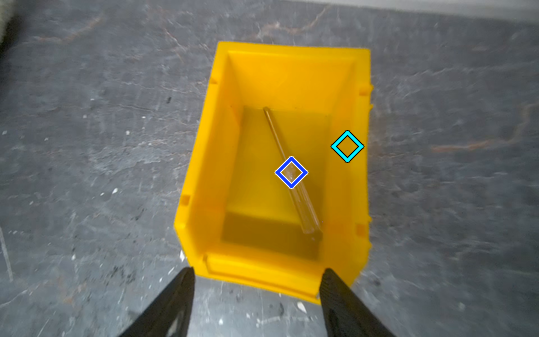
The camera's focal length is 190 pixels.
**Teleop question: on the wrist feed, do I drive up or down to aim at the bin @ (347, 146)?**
Up

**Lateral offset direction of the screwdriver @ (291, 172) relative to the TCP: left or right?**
Right

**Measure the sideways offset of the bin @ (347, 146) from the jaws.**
Right 0.058 m

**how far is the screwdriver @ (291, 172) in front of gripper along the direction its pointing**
About 0.116 m

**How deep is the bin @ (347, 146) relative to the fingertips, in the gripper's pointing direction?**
About 0.063 m

